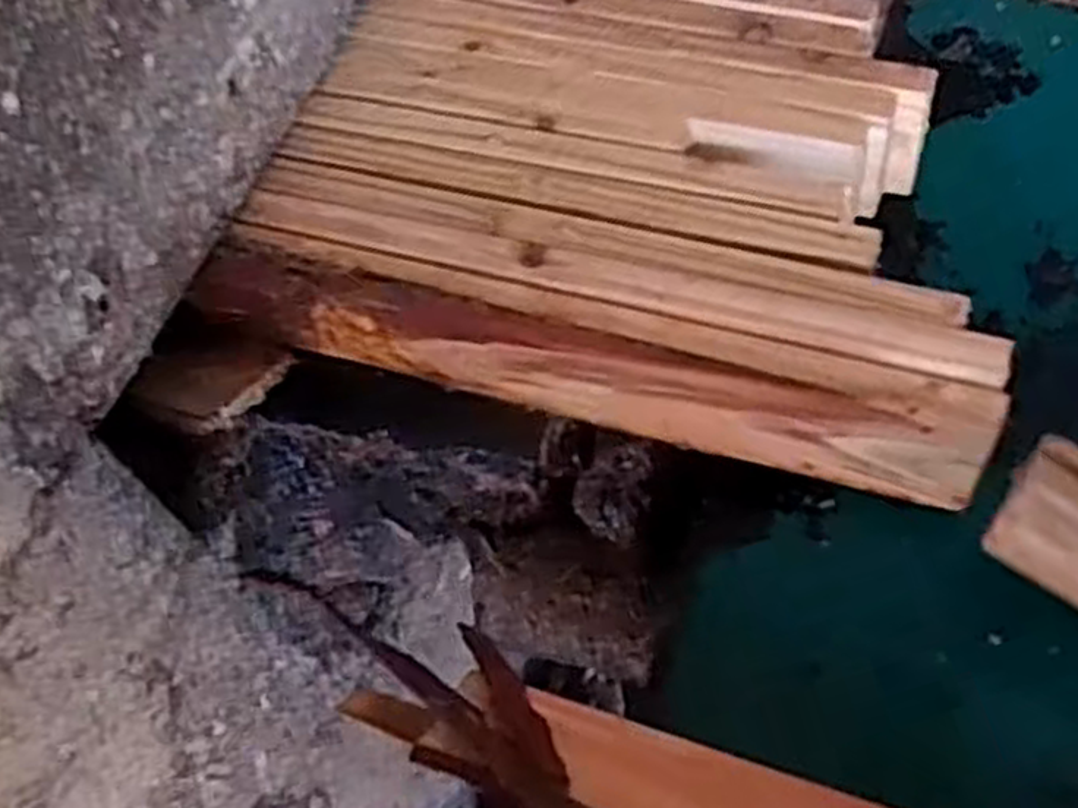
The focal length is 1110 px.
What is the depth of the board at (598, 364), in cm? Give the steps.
Opposite edges: (189, 291), (986, 462)
Real size ≈ 37.9 cm
Size in pixels = √((986 - 189)² + (462 - 291)²) = 815 px
Distance = focal length · real size / size in pixels = 1110 · 37.9 / 815 = 51.6 cm
